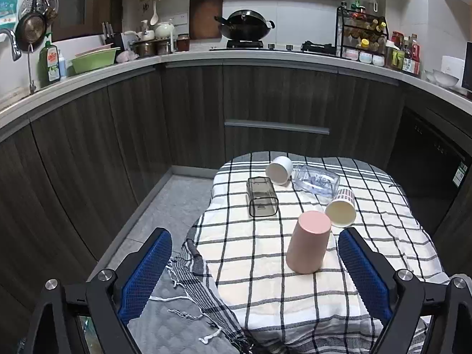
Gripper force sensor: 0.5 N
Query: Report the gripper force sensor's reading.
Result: 0.5 N
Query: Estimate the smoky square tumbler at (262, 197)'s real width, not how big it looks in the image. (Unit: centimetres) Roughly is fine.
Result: Maybe 6 centimetres.
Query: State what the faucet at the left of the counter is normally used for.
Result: Supplying water for washing
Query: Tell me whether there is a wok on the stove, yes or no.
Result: Yes, a dark wok is sitting on the stove.
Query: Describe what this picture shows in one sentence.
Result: A gripper faces a pink cup and several other cups and containers on a black-and-white checked cloth, with dark kitchen cabinets and a counter behind them.
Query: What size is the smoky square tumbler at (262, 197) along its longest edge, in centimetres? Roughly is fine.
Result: 10 centimetres, roughly.
